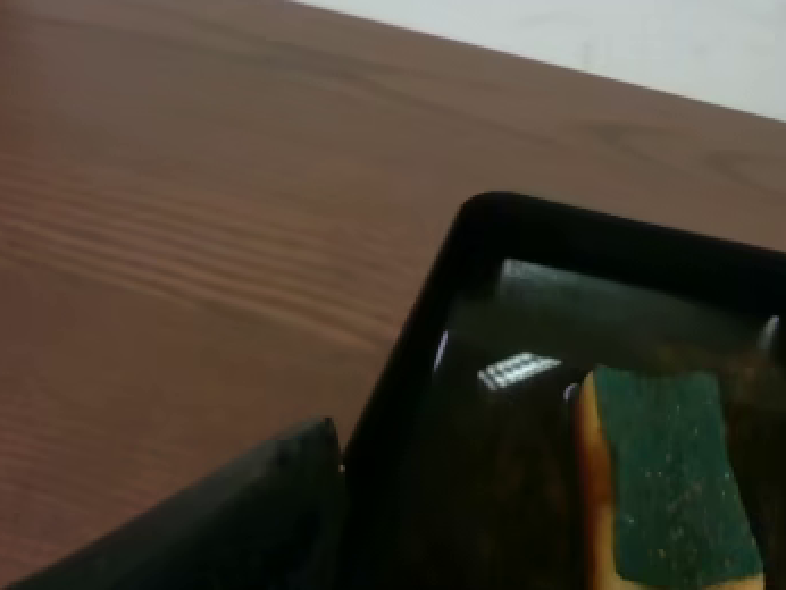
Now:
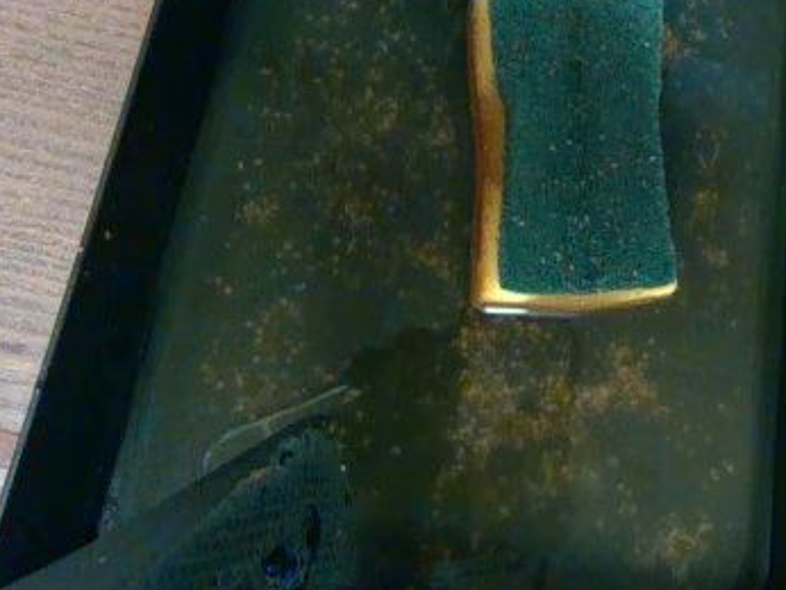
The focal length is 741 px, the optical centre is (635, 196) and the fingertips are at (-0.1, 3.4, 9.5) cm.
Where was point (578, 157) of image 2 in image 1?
[669, 485]
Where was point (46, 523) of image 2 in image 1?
out of view
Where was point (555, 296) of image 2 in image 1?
out of view
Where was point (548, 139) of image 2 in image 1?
[644, 470]
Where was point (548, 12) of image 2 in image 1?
[636, 386]
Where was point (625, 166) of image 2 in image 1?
[707, 485]
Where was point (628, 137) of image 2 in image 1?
[705, 466]
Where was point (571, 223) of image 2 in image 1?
[668, 533]
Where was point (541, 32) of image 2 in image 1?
[633, 399]
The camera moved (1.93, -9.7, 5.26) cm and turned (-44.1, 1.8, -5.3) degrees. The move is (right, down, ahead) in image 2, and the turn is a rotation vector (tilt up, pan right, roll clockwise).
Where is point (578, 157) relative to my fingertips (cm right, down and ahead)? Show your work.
Match in image 1: (669, 485)
Lens distortion: small
Corrected for the turn = (669, 485) rotated by (44.1, -1.8, 5.3) degrees = (646, -114)
Shift in y = -114 - 157 = -271 px
Pixels from centre = -114 - 196 = -310 px
Depth = (focal length * move down - pixels from centre * move ahead) / shift = (741 * (-9.7) - (-310) * 5.26) / (-271) = (-7187.7 - (-1630.6)) / (-271) = -5557.1 / (-271) = 20.5 cm
Right of the camera = (x - centre x) * depth / focal length = (578 - 635) * 20.5 / 741 = -1.6 cm
Down from the camera = (y - centre y) * depth / focal length = (157 - 196) * 20.5 / 741 = -1.1 cm
From the fingertips = (right, down, depth) - fingertips = (-1.6, -1.1, 20.5) - (-0.1, 3.4, 9.5) = (-1.5, -4.5, 11.0) cm
Between the fingers? no
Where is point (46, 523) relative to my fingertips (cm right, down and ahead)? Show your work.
Match in image 1: out of view, so can't triangulate
Estimated depth ≈ 15.3 cm
Right of the camera ≈ -12.4 cm
Down from the camera ≈ 6.9 cm
From the fingertips = (right, down, depth) - fingertips = (-12.4, 6.9, 15.3) - (-0.1, 3.4, 9.5) = (-12.3, 3.5, 5.8) cm
Between the fingers? no
